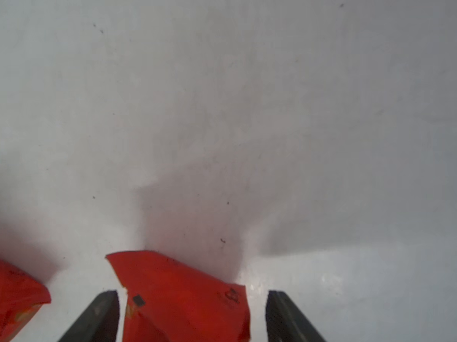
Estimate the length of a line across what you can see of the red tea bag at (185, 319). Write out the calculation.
Actual size ≈ 4.1 cm
Opposite edges: (124, 319), (249, 319)
Apparent size = 249 - 124 = 125 px
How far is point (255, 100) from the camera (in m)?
0.093
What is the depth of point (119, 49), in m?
0.098
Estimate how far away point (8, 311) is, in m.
0.116
